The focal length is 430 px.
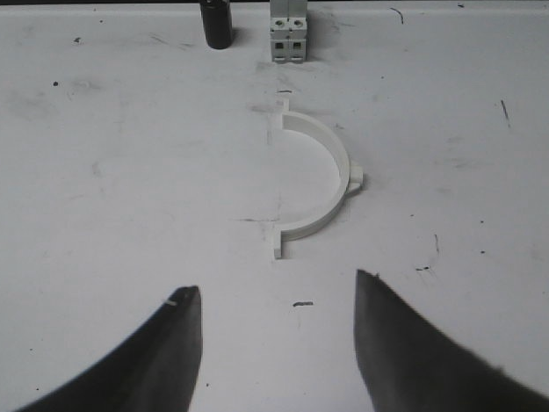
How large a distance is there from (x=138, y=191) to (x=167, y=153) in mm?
46

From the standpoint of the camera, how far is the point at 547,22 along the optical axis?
468mm

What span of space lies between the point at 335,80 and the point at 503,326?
10.45 inches

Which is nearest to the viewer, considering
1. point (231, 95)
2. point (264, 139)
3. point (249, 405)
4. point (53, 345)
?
point (249, 405)

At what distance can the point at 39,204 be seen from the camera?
37.6 centimetres

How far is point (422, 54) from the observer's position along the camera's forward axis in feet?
1.476

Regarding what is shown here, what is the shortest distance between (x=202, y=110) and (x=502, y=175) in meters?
0.280

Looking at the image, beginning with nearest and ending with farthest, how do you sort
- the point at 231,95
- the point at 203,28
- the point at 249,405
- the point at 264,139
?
the point at 249,405
the point at 264,139
the point at 231,95
the point at 203,28

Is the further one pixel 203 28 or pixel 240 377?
pixel 203 28

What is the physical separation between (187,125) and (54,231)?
0.489 feet

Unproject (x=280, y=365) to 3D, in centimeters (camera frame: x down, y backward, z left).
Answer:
(11.3, -30.9, -0.4)

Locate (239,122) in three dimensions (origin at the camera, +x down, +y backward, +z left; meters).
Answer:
(-0.080, -0.414, 0.034)

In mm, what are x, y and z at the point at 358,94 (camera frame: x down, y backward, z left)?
(-110, -427, -83)

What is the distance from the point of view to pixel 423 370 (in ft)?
0.240

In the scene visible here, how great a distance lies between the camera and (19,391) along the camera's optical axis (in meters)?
0.306

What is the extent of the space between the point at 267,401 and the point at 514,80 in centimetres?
37.6

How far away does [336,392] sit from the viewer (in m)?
0.301

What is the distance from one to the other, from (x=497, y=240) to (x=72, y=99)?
410 millimetres

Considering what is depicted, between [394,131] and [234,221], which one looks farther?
[394,131]

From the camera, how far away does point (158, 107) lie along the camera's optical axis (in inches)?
16.71

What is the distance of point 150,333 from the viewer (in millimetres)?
88

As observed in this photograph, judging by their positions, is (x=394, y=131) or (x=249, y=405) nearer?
(x=249, y=405)

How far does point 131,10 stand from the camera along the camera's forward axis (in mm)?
492
